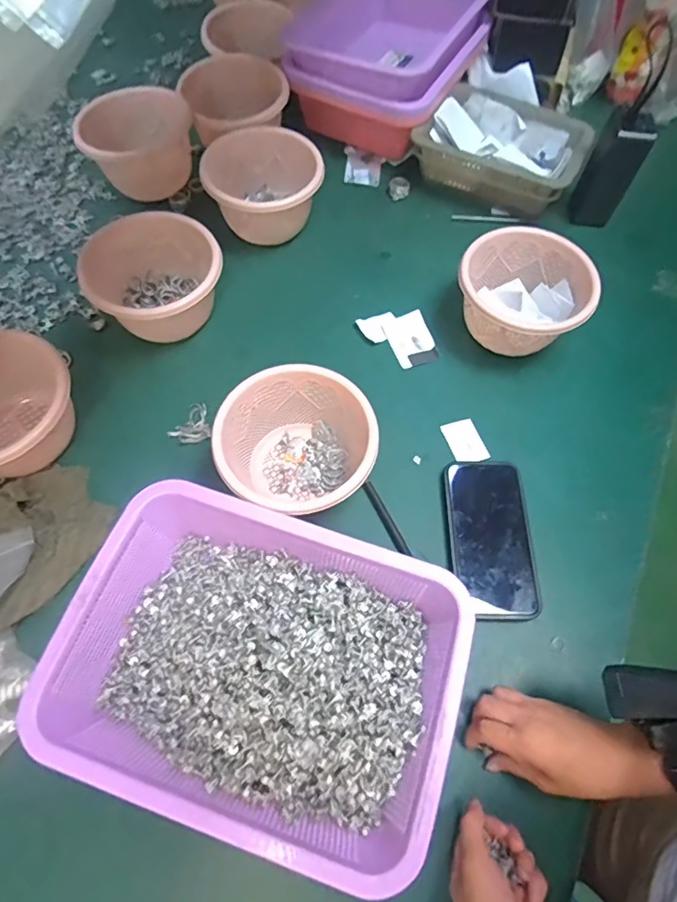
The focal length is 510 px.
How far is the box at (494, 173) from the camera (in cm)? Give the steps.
Edge pixels: (413, 128), (572, 184)
Actual size across the view: about 24.3 cm
Size in the image = sqrt((572 - 413)^2 + (184 - 128)^2) = 169 px
Depth = focal length * actual size / size in the image = 510 * 24.3 / 169 = 73.3 cm
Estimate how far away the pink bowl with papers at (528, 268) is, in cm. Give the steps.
Edge pixels: (459, 287), (601, 287)
Actual size across the view: about 16.6 cm
Size in the image = 601 - 459 = 142 px
Depth = focal length * actual size / size in the image = 510 * 16.6 / 142 = 59.6 cm
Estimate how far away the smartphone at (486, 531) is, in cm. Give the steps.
Edge pixels: (476, 462), (501, 620)
Actual size across the view: about 16.2 cm
Size in the image = sqrt((501 - 476)^2 + (620 - 462)^2) = 160 px
Depth = focal length * actual size / size in the image = 510 * 16.2 / 160 = 51.6 cm
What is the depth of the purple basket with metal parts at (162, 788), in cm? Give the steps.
Edge pixels: (69, 604), (448, 763)
Actual size across the view: about 33.8 cm
Size in the image = sqrt((448 - 69)^2 + (763 - 604)^2) = 411 px
Depth = focal length * actual size / size in the image = 510 * 33.8 / 411 = 41.9 cm
